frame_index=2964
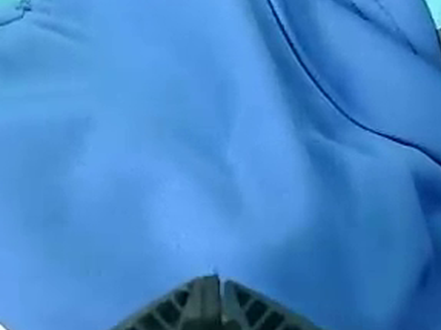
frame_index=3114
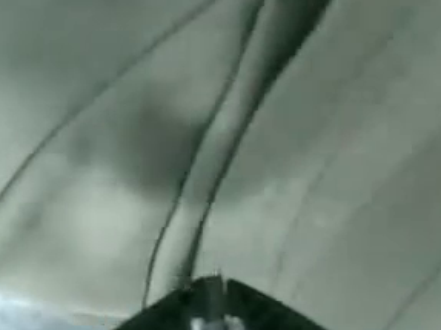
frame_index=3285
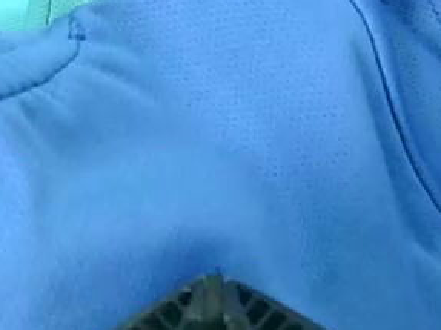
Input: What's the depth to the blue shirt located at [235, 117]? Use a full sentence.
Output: The blue shirt located at [235, 117] lies at roughly 143 millimeters from the camera.
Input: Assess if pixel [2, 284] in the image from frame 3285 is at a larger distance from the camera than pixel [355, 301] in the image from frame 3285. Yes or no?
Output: No
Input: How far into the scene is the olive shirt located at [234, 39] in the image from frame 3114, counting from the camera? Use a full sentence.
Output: The camera sees the olive shirt located at [234, 39] in the image from frame 3114 at a depth of 123 millimeters.
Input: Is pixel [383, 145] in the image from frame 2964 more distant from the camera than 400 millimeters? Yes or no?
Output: No
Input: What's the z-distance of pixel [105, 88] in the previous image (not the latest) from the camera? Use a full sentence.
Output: The camera is separated from pixel [105, 88] in the previous image (not the latest) by 127 millimeters.
